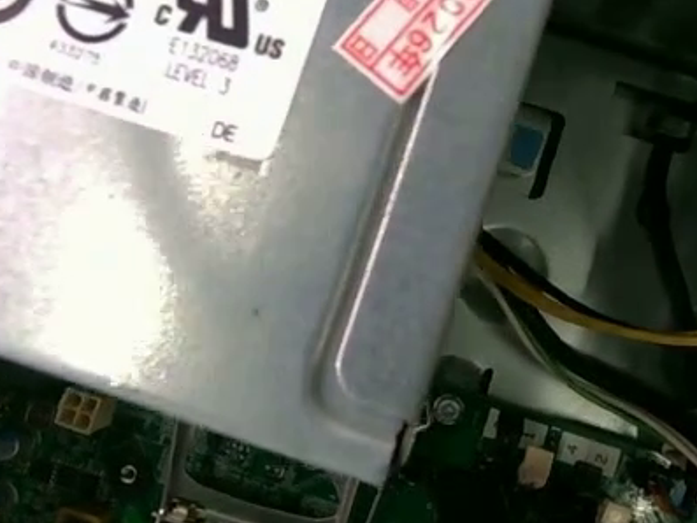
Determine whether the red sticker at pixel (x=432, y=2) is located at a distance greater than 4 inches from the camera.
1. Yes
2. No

2

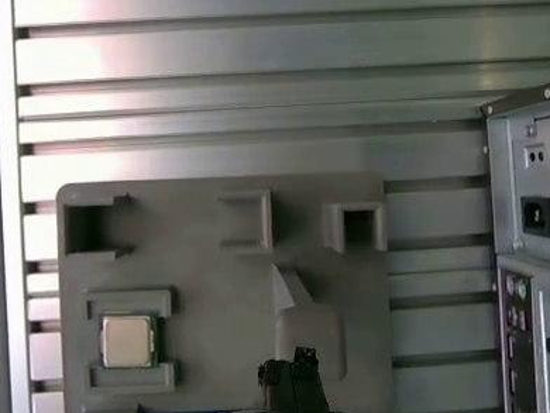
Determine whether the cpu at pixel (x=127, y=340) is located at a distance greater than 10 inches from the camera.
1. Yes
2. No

1

